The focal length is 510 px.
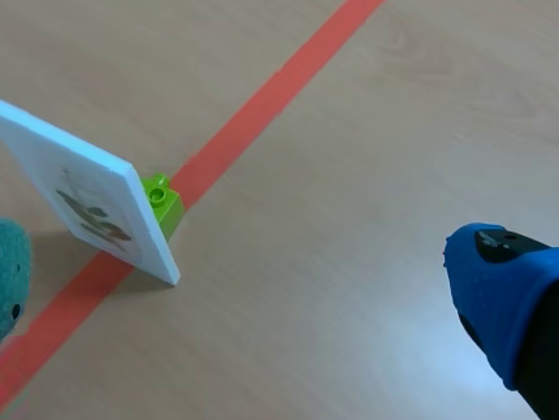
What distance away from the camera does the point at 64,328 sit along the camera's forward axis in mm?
243

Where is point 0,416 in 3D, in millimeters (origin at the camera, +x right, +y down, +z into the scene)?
(-126, 93, 225)

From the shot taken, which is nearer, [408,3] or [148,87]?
[148,87]

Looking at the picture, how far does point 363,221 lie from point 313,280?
0.139 feet

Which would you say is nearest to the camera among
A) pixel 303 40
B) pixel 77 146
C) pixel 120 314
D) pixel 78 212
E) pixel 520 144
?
pixel 77 146

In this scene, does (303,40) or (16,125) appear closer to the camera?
(16,125)

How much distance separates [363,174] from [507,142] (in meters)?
0.088

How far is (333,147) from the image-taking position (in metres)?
0.290

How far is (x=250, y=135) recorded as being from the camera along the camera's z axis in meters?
0.294

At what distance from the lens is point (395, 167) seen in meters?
0.285

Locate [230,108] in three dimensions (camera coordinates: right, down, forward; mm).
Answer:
(-29, -59, 302)

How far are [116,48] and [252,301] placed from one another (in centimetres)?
18.7

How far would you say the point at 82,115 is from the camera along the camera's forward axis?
0.985ft

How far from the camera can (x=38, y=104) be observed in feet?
0.997

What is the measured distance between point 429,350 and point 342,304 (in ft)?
0.153

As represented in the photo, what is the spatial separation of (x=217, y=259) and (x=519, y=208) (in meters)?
0.164

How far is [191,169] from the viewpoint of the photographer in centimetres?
28.3

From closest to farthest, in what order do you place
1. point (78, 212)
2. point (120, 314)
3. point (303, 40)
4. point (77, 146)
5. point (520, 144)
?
point (77, 146), point (78, 212), point (120, 314), point (520, 144), point (303, 40)

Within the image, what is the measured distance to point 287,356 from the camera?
238 mm

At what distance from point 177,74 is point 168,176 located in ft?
0.235

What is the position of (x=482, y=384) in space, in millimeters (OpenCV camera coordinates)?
(95, 82, 233)

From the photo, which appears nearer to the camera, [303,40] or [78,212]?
[78,212]

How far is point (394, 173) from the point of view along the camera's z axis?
28.3 centimetres
